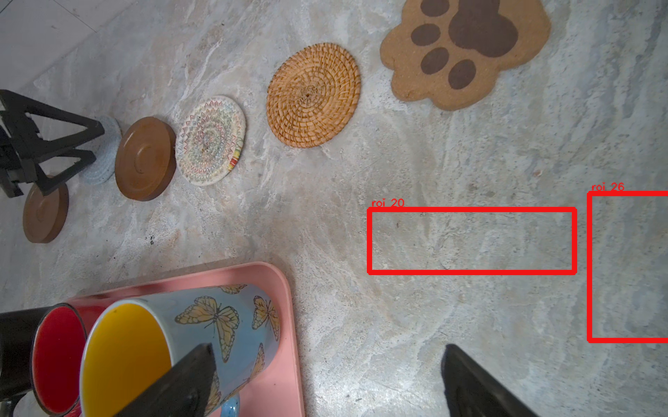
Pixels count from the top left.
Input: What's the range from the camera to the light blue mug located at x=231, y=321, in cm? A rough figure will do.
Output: 17cm
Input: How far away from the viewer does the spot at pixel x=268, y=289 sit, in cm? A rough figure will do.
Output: 24cm
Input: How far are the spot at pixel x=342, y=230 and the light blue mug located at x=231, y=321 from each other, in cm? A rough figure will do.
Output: 12cm
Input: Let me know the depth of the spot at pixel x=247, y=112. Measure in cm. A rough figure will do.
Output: 28cm
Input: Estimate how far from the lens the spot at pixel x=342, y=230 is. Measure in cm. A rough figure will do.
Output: 22cm
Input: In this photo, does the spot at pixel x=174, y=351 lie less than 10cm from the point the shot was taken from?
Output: no
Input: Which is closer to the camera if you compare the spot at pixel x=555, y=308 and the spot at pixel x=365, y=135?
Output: the spot at pixel x=555, y=308
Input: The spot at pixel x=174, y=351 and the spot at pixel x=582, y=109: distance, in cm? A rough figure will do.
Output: 31cm
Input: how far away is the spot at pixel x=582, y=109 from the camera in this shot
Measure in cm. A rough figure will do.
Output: 17cm
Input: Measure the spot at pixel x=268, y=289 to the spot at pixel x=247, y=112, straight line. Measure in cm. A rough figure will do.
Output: 20cm
